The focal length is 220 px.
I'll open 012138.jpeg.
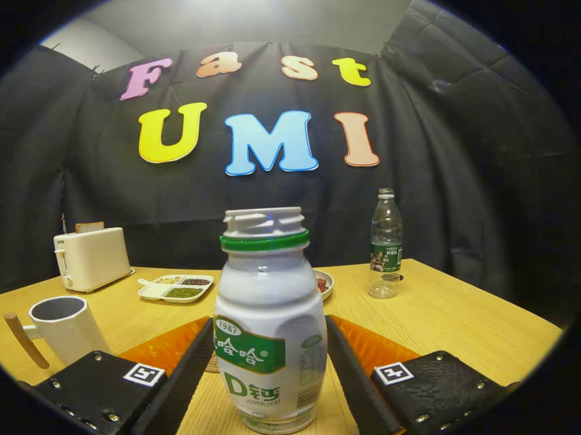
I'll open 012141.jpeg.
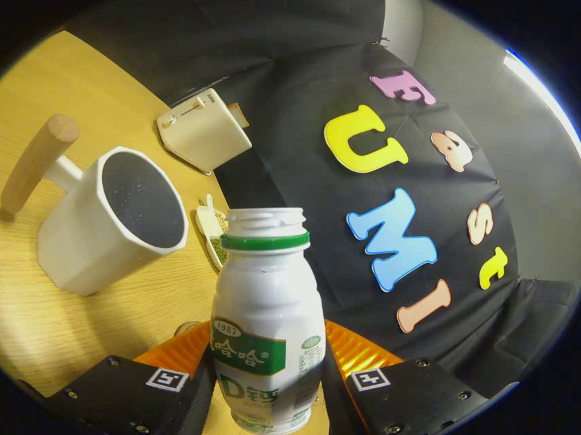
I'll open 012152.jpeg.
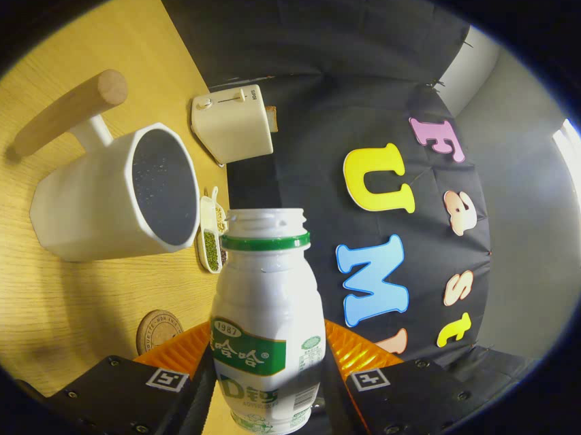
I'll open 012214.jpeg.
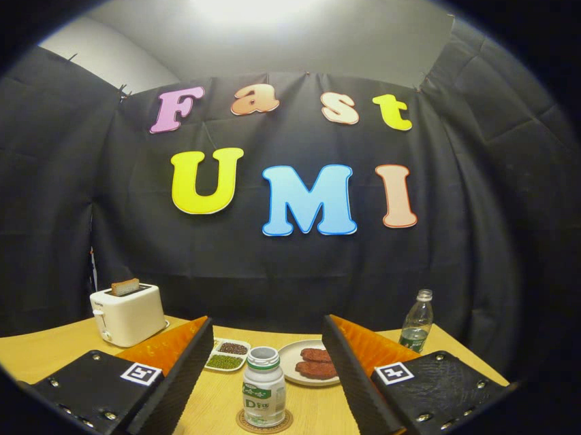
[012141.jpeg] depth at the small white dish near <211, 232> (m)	0.382
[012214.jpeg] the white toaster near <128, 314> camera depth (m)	0.378
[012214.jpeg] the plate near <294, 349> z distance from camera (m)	0.451
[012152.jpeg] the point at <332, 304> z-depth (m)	0.708
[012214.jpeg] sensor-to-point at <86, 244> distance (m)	0.658
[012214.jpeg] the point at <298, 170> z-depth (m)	0.784
